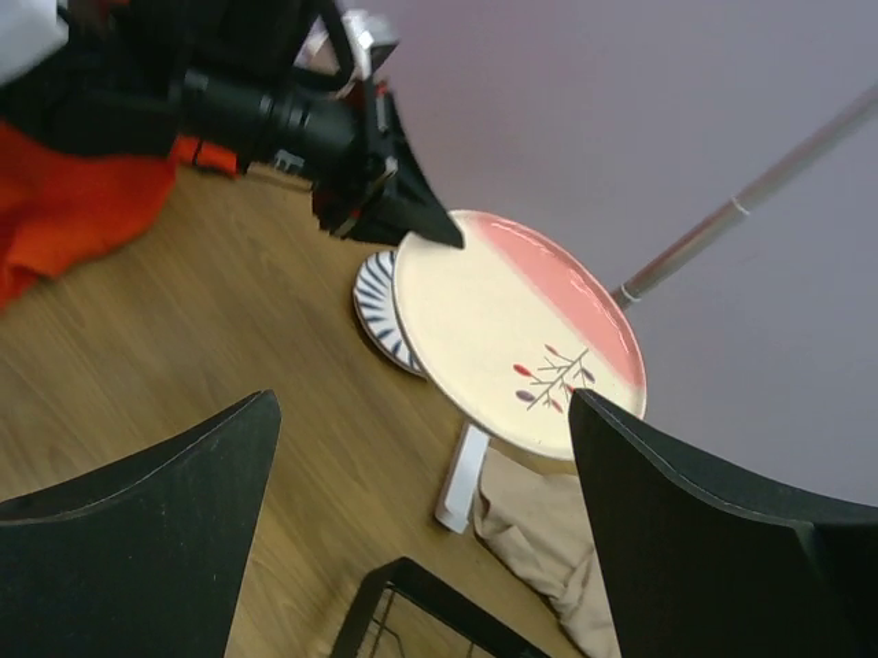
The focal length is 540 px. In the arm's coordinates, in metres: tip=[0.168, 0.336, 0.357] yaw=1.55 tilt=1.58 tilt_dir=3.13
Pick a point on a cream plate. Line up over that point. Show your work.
Cream plate: pixel (508, 322)
Where the gripper would land: (126, 637)
Error right in the picture: about 0.137 m
Error up in the picture: about 0.169 m
Picture right, in the arm's axes = (cos(yaw), sin(yaw)) = (cos(1.55), sin(1.55)) = (0.021, 1.000)
Picture up, in the arm's axes = (-sin(yaw), cos(yaw)) = (-1.000, 0.021)
Move = error right * picture right + error up * picture up = 0.137 * (0.021, 1.000) + 0.169 * (-1.000, 0.021) = (-0.166, 0.141) m
New position = tip + move = (0.168, 0.336) + (-0.166, 0.141) = (0.002, 0.477) m
Distance to move = sqrt((-0.166)^2 + 0.141^2) = 0.218 m
Already lined up (within 0.02 m)? 0.218 >= 0.02, so no
